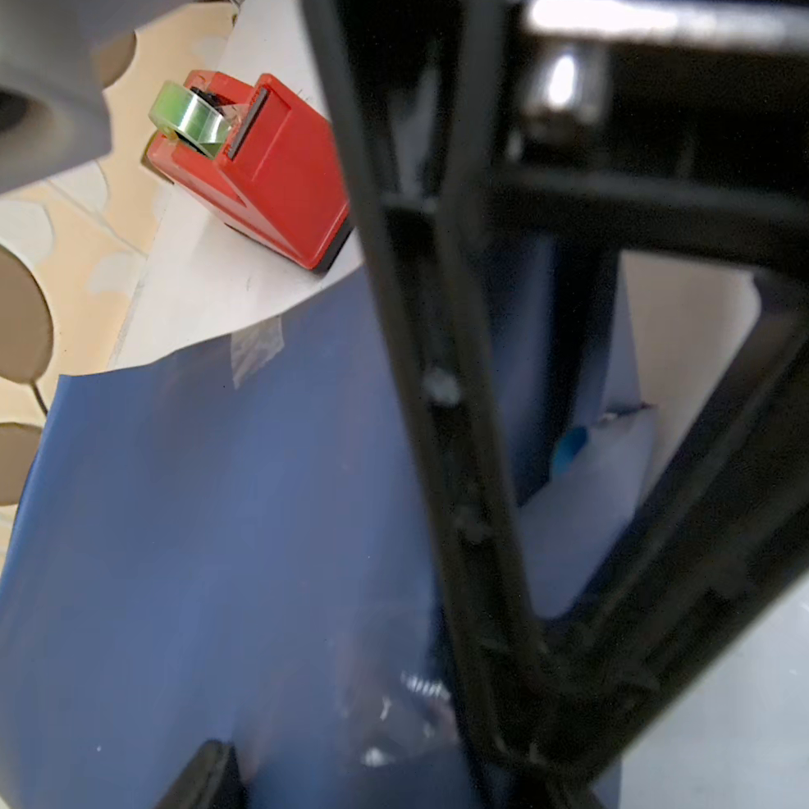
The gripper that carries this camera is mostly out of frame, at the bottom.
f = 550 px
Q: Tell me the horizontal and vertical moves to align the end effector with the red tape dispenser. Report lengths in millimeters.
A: Left: 60 millimetres / up: 99 millimetres
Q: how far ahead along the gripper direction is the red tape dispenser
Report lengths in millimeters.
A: 217 millimetres
